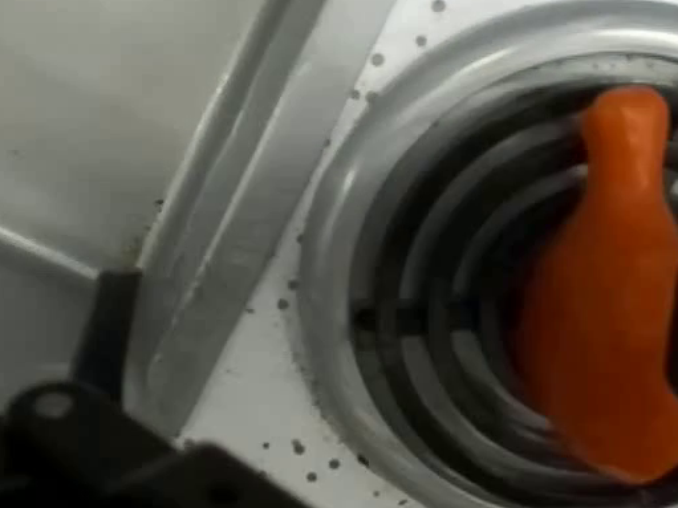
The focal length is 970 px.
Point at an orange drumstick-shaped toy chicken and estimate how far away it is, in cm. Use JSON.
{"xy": [604, 276], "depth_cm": 20.0}
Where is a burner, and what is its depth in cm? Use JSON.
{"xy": [451, 183], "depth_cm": 21.4}
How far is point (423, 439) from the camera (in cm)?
22.6
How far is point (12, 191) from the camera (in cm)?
29.6
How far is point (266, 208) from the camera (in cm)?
21.8
